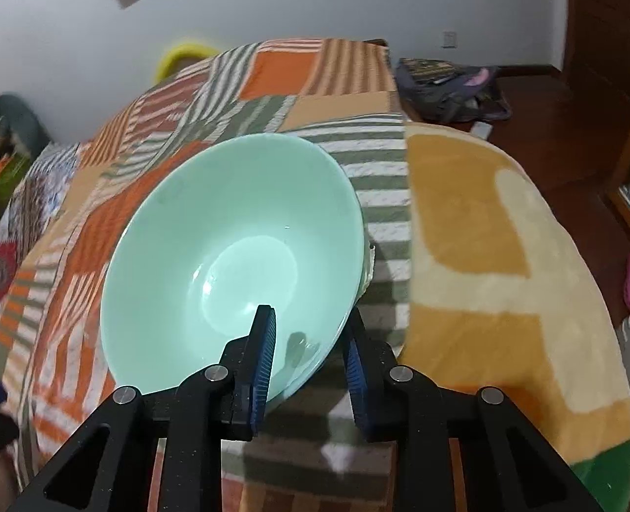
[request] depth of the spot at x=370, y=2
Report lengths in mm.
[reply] around 1001 mm
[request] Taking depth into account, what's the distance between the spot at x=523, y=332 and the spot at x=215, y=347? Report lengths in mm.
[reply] around 171 mm
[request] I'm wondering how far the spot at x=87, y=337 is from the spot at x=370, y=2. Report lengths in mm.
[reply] around 1522 mm
